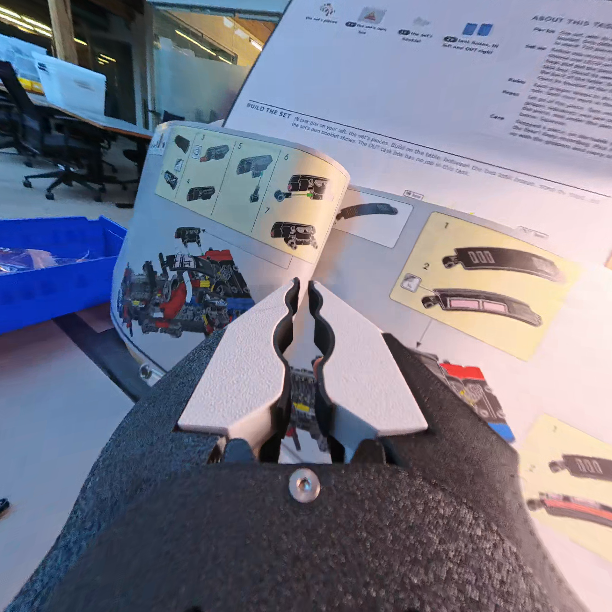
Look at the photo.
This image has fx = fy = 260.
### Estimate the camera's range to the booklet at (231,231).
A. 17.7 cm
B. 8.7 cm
A

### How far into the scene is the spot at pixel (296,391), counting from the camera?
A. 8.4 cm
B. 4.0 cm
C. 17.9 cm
C

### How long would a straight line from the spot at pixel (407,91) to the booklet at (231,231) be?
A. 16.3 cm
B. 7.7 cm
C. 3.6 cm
A

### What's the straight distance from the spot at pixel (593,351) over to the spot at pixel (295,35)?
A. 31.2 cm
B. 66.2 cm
A

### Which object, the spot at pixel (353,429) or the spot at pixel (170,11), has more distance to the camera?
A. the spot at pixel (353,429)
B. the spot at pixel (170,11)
B

